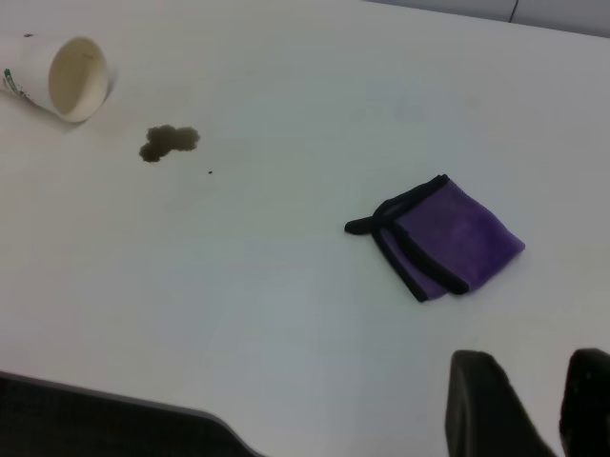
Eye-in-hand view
width of the purple rag?
Answer: 11.9 cm
Distance between the cup seen at (59, 72) and the coffee stain seen at (168, 142) please
Answer: 12.9 cm
